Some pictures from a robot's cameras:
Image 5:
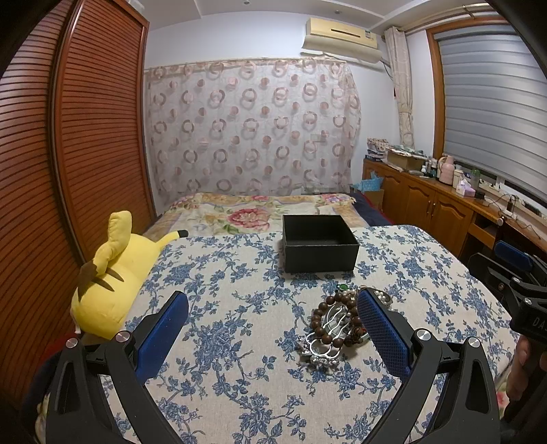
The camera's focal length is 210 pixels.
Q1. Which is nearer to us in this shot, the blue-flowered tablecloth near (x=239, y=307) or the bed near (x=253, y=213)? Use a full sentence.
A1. Out of the blue-flowered tablecloth near (x=239, y=307) and the bed near (x=253, y=213), closest to the camera is the blue-flowered tablecloth.

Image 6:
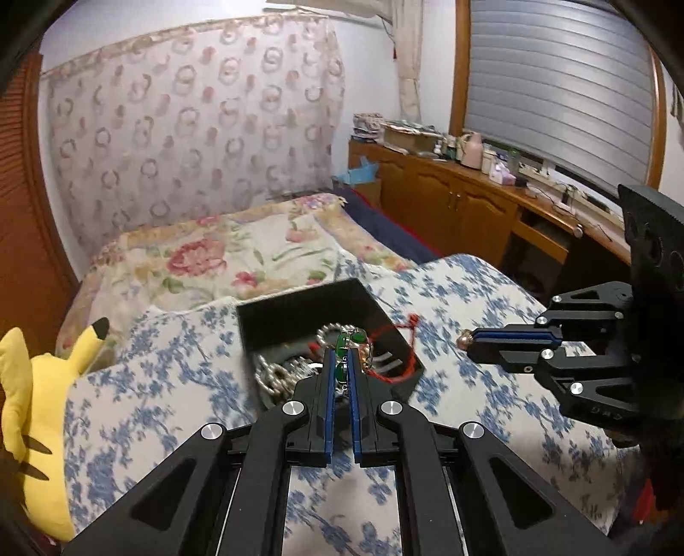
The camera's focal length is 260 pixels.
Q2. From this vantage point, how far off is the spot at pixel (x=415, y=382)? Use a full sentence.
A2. From where the picture was taken, the spot at pixel (x=415, y=382) is about 19.8 centimeters away.

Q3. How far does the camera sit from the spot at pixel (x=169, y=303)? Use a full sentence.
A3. The z-distance from the camera to the spot at pixel (x=169, y=303) is 69.1 centimeters.

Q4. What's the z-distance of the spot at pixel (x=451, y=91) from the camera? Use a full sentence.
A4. The spot at pixel (x=451, y=91) lies at roughly 140.2 centimeters from the camera.

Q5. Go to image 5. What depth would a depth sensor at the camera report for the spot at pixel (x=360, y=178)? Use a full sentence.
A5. The distance from the camera to the spot at pixel (x=360, y=178) comes out to 232.7 centimeters.

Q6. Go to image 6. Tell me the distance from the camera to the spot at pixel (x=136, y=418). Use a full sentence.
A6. The spot at pixel (x=136, y=418) has a depth from the camera of 17.9 centimeters.

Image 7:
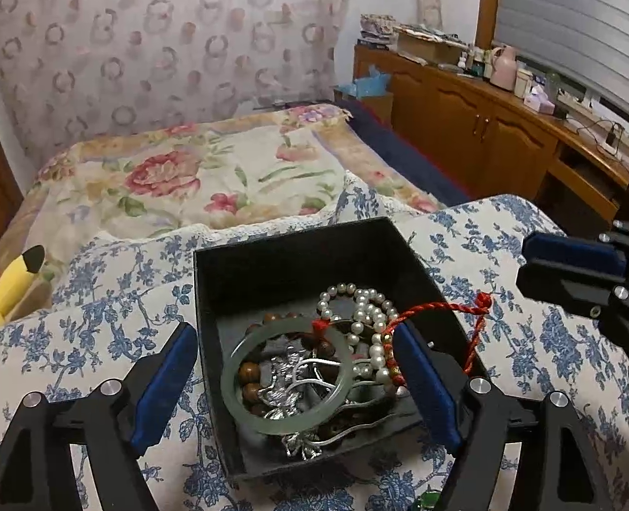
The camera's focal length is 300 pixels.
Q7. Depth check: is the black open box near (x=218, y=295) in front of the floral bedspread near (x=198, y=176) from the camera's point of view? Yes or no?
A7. yes

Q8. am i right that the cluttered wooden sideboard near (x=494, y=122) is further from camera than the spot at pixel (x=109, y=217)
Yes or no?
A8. yes

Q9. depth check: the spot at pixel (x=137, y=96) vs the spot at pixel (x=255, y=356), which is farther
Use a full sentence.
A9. Comparing the spot at pixel (x=137, y=96) with the spot at pixel (x=255, y=356), the object at greater depth is the spot at pixel (x=137, y=96).

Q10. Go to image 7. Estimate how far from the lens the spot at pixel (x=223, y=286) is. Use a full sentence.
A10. Measured from the camera, the spot at pixel (x=223, y=286) is 18.7 centimeters away.

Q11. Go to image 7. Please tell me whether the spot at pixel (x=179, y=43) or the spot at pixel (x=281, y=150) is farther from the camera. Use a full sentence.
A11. As for the spot at pixel (x=179, y=43) and the spot at pixel (x=281, y=150), the farther away is the spot at pixel (x=179, y=43).

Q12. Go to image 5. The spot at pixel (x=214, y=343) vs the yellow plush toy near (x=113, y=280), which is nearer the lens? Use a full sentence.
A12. Between the spot at pixel (x=214, y=343) and the yellow plush toy near (x=113, y=280), the lens is nearest to the spot at pixel (x=214, y=343).

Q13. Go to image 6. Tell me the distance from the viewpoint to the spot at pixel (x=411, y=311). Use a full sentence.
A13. The distance from the camera to the spot at pixel (x=411, y=311) is 32.2 centimeters.

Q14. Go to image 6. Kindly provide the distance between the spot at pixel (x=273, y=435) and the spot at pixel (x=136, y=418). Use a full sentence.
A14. From the spot at pixel (x=273, y=435) to the spot at pixel (x=136, y=418) it is 23.3 centimeters.

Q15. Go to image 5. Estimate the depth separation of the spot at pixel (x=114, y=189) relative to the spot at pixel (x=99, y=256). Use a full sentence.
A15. Behind the spot at pixel (x=99, y=256), at a greater camera distance, sits the spot at pixel (x=114, y=189), by 38.8 centimeters.

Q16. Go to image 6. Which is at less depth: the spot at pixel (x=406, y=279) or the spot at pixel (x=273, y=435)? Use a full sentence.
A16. Comparing the spot at pixel (x=406, y=279) and the spot at pixel (x=273, y=435), the smaller distance from the camera belongs to the spot at pixel (x=273, y=435).

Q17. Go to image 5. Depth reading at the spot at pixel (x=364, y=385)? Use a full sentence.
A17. Seen from the camera, the spot at pixel (x=364, y=385) lies at a depth of 17.4 centimeters.

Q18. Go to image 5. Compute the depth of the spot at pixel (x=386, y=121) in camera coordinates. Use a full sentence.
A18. The camera sees the spot at pixel (x=386, y=121) at a depth of 199.8 centimeters.

